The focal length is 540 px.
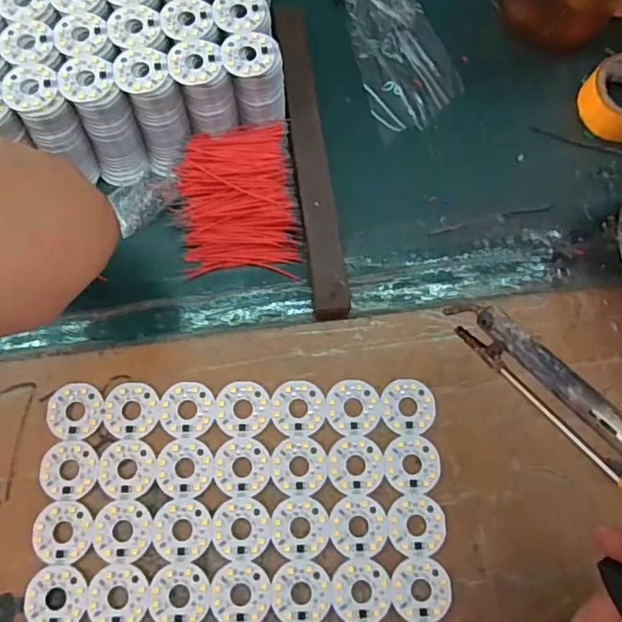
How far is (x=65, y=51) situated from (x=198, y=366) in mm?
196

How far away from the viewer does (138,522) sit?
286 mm

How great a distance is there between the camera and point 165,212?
337 millimetres

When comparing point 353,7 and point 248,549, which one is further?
point 353,7

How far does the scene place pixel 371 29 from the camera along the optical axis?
1.242 feet

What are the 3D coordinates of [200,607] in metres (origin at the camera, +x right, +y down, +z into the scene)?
(-0.056, 0.149, 0.277)

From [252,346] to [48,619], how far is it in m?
0.170

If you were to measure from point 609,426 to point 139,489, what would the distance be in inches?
8.91

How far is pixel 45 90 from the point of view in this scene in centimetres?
29.5

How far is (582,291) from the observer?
0.337 m

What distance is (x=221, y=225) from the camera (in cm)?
32.6

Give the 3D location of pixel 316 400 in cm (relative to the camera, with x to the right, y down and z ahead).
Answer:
(0.3, 5.0, 30.6)

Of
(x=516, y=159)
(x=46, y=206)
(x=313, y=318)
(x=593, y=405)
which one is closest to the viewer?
(x=46, y=206)

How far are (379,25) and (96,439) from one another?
1.083ft

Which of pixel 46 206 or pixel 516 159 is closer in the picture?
pixel 46 206

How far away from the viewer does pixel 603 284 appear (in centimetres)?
33.7

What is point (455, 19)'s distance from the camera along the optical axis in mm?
387

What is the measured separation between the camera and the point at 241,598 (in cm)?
27.9

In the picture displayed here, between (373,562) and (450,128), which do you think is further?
(450,128)

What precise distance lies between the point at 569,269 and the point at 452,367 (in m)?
0.101

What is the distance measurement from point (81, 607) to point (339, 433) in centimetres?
15.6

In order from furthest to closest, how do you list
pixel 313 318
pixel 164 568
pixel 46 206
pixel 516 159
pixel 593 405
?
pixel 516 159 > pixel 313 318 > pixel 164 568 > pixel 593 405 > pixel 46 206

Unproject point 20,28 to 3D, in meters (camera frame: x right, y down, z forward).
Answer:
(-0.168, -0.164, 0.305)
